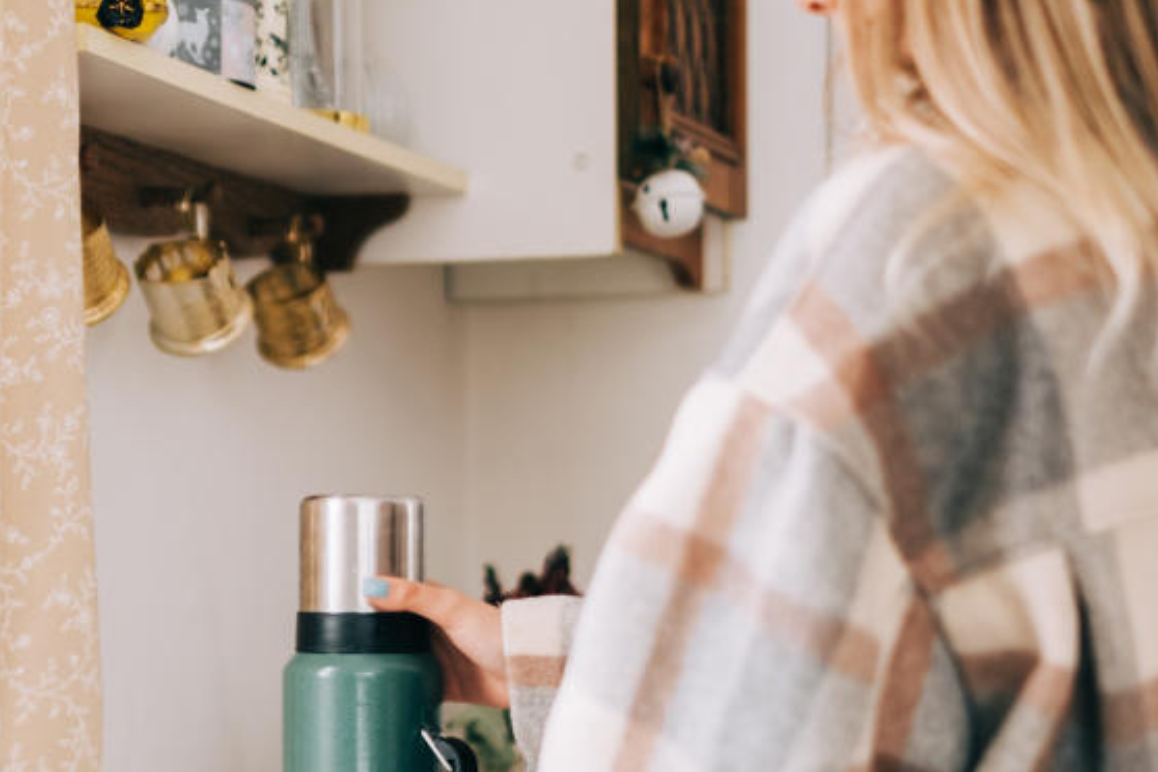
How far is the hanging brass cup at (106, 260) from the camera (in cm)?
139.2
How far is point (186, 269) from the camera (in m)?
1.480
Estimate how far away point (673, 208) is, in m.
1.771
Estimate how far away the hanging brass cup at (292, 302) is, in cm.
166.9
